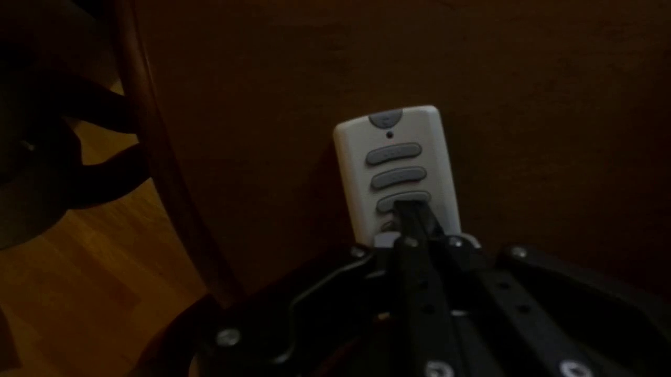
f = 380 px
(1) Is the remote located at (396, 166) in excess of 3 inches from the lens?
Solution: yes
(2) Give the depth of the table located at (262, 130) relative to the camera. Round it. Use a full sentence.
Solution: The table located at (262, 130) is at a depth of 8 inches.
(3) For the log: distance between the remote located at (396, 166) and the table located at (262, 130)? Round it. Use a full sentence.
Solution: In the real scene, the remote located at (396, 166) and the table located at (262, 130) are separated by 3 inches, point to point.
